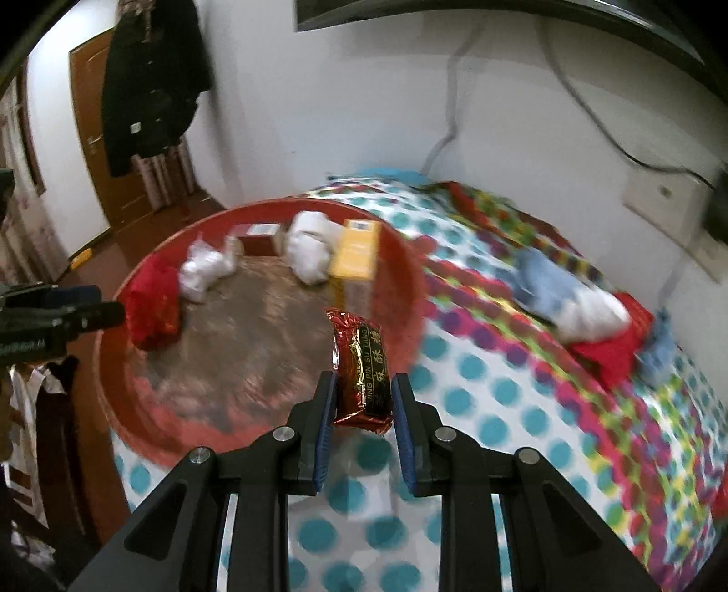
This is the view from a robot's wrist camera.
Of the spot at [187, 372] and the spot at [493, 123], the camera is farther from the spot at [493, 123].
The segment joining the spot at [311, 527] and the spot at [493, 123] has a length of 0.454 metres.
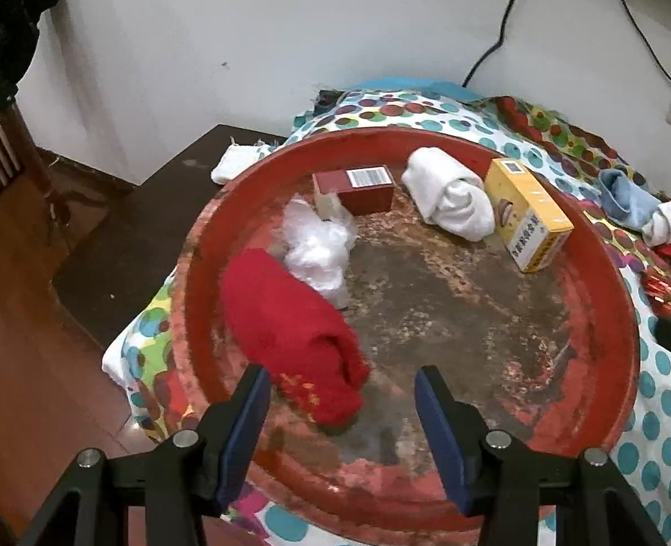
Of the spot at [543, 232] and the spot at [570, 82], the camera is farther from the spot at [570, 82].
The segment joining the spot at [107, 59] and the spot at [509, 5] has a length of 1.018 metres.
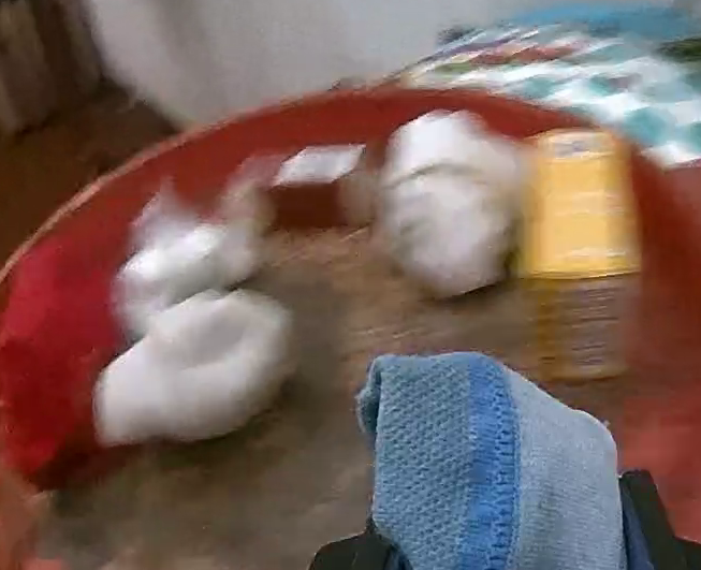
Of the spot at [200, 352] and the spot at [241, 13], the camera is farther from the spot at [241, 13].
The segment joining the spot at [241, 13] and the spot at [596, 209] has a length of 0.846 metres.
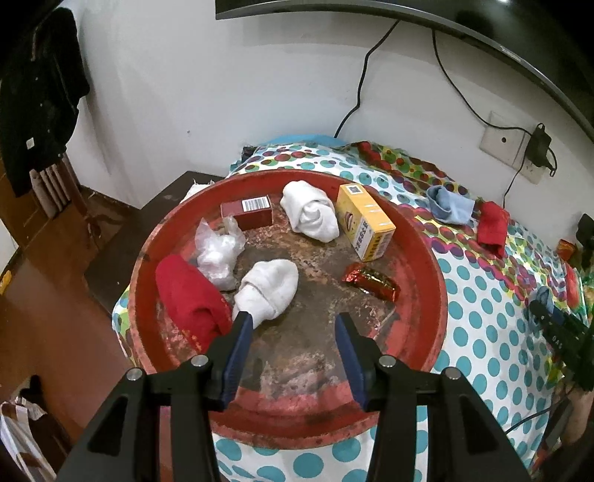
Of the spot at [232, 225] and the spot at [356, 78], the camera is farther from the spot at [356, 78].
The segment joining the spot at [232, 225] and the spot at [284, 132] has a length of 0.330 metres.
